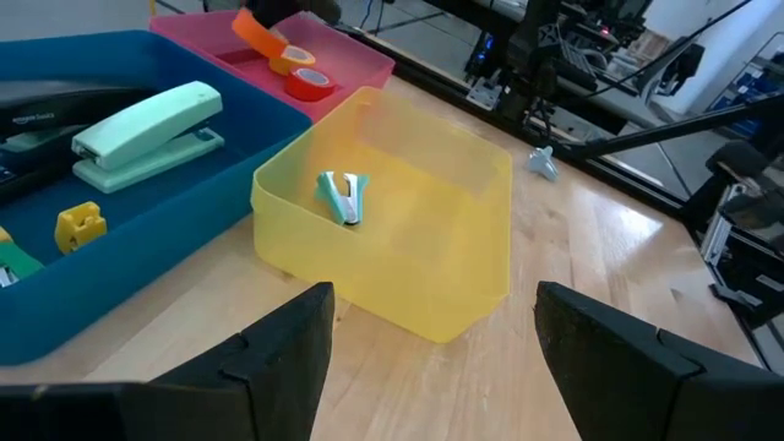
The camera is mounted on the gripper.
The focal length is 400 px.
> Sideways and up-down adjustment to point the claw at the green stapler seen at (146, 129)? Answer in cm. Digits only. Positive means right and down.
-19.4, -2.3
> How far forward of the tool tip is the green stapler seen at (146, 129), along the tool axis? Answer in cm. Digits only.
19.9
